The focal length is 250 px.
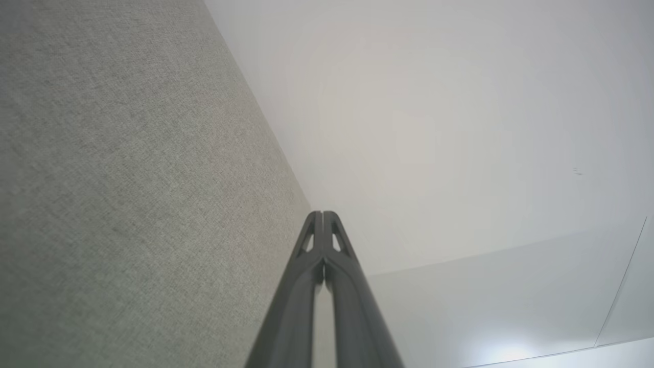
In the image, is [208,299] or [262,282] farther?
[262,282]

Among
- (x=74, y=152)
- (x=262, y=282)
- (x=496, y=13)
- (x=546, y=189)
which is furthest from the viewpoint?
(x=546, y=189)

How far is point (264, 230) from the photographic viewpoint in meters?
0.290

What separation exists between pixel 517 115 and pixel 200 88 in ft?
1.764

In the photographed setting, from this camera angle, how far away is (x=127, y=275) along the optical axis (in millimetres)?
148

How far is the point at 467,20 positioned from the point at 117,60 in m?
0.490

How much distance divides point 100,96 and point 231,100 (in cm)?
16.9

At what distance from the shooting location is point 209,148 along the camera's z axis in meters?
0.246

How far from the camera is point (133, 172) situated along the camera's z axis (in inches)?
6.59

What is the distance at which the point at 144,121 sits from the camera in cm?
18.7

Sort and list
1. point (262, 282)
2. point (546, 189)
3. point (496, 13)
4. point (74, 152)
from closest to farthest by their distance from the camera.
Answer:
1. point (74, 152)
2. point (262, 282)
3. point (496, 13)
4. point (546, 189)

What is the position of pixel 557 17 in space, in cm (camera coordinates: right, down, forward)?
(37.1, -25.6, 38.2)

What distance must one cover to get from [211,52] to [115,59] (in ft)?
0.503

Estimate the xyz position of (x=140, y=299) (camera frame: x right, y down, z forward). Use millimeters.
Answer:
(-114, 75, 151)

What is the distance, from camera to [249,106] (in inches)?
14.52

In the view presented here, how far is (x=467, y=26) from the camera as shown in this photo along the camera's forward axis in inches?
16.51

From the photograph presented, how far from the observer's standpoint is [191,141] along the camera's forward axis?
0.225 meters

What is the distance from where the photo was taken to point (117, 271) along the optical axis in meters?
0.143

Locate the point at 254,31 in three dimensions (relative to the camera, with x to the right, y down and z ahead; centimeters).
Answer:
(-14.1, -28.6, 49.0)

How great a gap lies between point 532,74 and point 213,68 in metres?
0.512

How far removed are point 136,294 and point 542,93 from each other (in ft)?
2.018

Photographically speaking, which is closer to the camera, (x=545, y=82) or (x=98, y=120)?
(x=98, y=120)

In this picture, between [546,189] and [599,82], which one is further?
[546,189]
